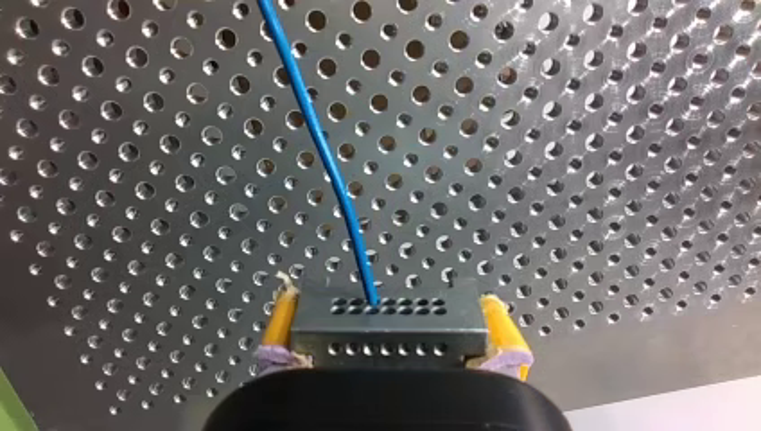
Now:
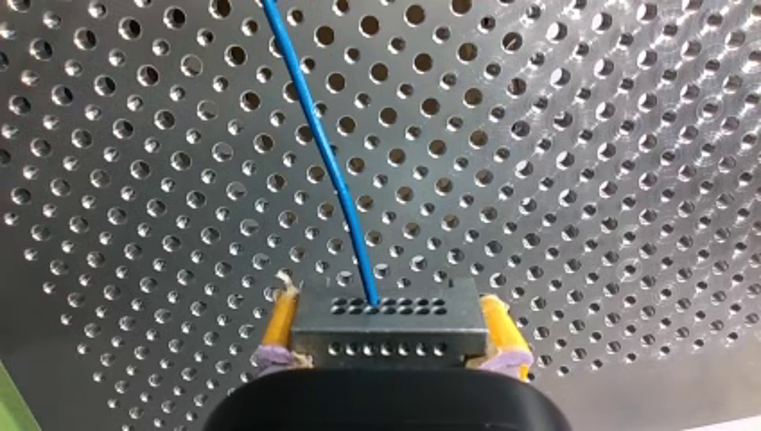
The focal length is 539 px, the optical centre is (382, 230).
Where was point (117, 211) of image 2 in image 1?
[105, 193]
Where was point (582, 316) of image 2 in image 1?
[567, 302]
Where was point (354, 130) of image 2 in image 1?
[345, 116]
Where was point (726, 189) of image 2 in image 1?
[709, 182]
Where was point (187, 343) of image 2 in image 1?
[175, 327]
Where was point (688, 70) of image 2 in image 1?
[676, 63]
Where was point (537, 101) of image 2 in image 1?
[527, 91]
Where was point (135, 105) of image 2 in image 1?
[124, 86]
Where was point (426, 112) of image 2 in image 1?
[417, 99]
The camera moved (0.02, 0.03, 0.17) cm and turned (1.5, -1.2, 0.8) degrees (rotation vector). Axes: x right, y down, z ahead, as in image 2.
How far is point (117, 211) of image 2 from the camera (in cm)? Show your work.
Same point in image 1: (105, 193)
Lens distortion: small
Corrected for the turn = (105, 193) rotated by (-1.5, 1.2, -0.8) degrees = (119, 211)
Disparity in x = 119 - 117 = 2 px, too small to triangulate
Depth: about 25.5 cm
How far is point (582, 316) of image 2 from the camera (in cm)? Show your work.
Same point in image 1: (567, 302)
Lens distortion: small
Corrected for the turn = (567, 302) rotated by (-1.5, 1.2, -0.8) degrees = (582, 314)
Disparity in y = 314 - 316 = -2 px, too small to triangulate
Depth: about 28.4 cm
